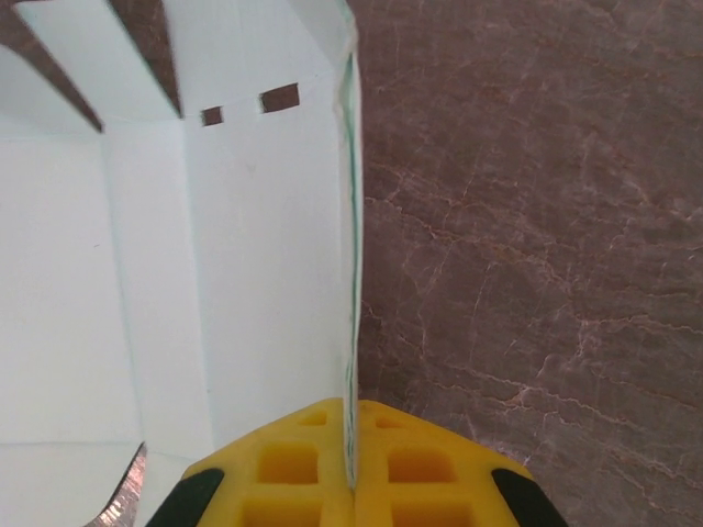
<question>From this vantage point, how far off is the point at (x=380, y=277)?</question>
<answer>about 8.5 inches</answer>
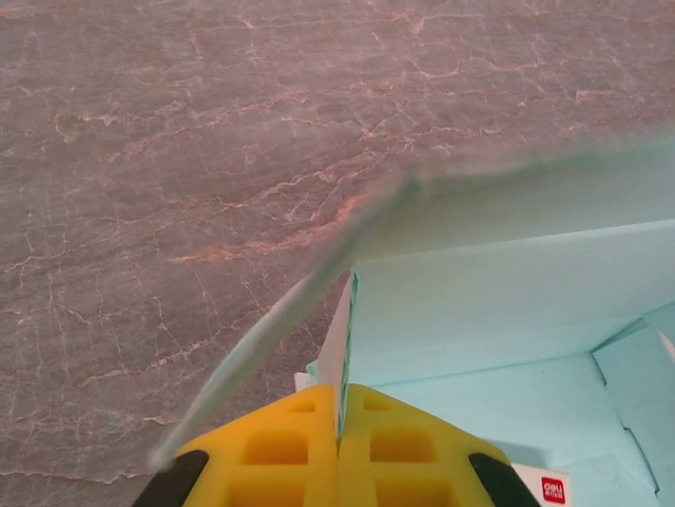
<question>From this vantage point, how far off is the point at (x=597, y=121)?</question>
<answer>about 11.8 inches</answer>
